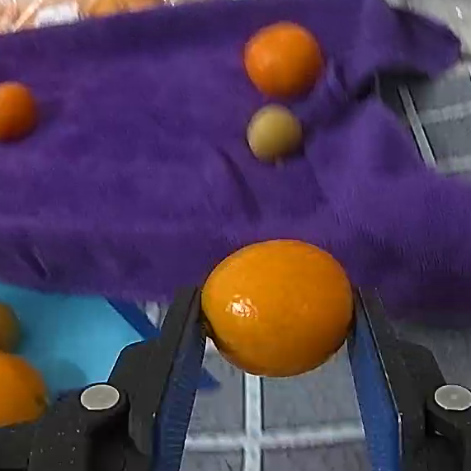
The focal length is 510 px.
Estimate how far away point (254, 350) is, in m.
0.100
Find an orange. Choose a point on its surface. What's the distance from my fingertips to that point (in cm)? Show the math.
Where the fingertips would meet: pixel (280, 312), depth ~ 12.9 cm
Orange: pixel (277, 304), depth ~ 10.0 cm
Forward = object depth - fingertip depth = 10.0 - 12.9 = -2.9 cm
Right of the fingertips ~ -0.1 cm
Down from the fingertips ~ -1.0 cm
Distance = sqrt(forward**2 + right**2 + down**2) = sqrt((-2.9)**2 + (-0.1)**2 + (-1.0)**2) = 3.1 cm
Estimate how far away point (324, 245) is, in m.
0.167
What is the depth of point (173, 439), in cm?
7.4
